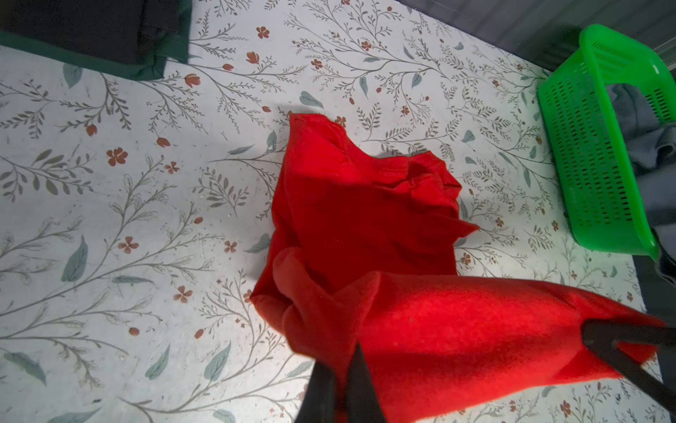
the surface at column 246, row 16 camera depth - 29.7 centimeters
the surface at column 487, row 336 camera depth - 13.3 centimeters
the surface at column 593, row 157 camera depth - 37.2 centimeters
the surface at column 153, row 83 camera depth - 24.5 centimeters
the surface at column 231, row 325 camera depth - 22.3 centimeters
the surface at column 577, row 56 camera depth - 39.8 centimeters
